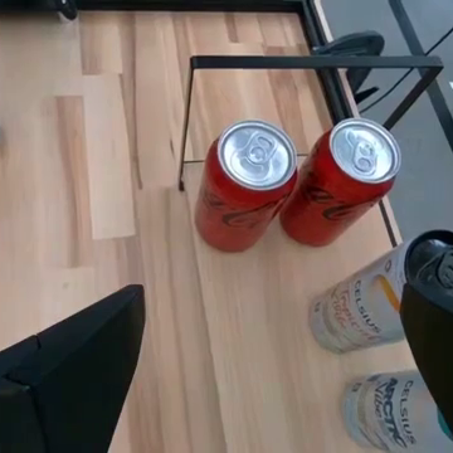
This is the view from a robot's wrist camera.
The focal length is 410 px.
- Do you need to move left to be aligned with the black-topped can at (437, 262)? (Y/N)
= N
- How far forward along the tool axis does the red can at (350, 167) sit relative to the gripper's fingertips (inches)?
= 7.3
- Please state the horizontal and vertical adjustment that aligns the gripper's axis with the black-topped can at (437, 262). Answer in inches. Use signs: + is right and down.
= [4.0, 1.7]
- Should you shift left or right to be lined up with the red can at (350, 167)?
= right
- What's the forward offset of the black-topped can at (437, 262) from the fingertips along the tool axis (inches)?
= 4.5
